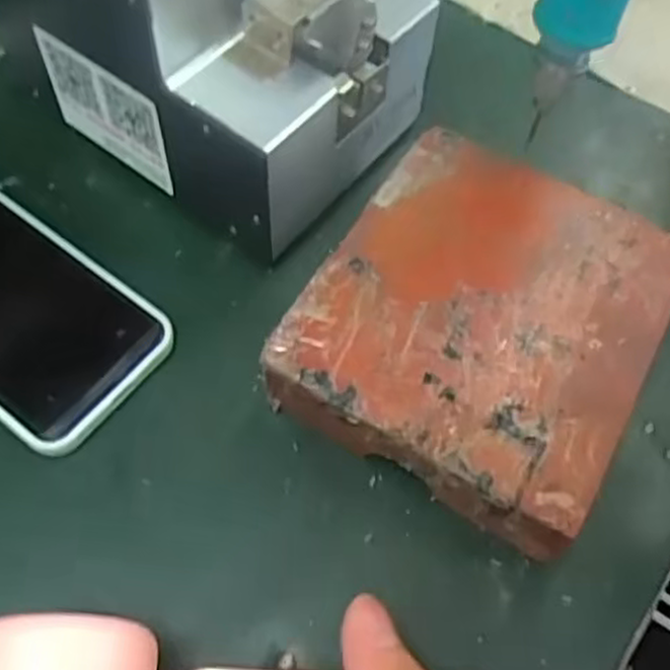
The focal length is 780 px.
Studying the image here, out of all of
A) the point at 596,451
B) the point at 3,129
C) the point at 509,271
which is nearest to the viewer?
the point at 596,451

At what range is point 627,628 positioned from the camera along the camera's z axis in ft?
0.954

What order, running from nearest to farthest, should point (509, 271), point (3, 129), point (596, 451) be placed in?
point (596, 451), point (509, 271), point (3, 129)

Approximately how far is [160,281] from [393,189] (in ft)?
0.365

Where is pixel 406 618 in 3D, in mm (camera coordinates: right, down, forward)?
(26, 103, 297)

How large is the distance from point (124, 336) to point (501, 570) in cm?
18.0

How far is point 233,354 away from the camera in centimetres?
34.2

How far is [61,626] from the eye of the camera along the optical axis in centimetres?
24.0

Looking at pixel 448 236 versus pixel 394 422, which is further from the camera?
pixel 448 236

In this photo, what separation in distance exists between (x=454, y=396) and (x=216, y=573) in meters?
0.111

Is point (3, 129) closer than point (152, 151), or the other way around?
point (152, 151)

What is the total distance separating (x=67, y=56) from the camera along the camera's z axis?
0.337m

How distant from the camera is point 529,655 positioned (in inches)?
11.44

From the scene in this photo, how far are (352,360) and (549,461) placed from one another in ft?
0.262

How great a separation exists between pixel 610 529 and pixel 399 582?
0.087 metres

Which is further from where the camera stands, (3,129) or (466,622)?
(3,129)

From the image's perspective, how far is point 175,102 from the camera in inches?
12.02

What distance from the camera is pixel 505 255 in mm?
325

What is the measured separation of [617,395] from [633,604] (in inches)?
2.96

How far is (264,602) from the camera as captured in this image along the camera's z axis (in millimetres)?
298

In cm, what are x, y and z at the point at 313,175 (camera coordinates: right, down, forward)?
(-0.9, -7.1, 34.0)

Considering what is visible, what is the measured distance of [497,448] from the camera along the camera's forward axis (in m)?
0.283

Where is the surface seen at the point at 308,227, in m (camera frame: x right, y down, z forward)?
(-0.013, -0.052, 0.368)
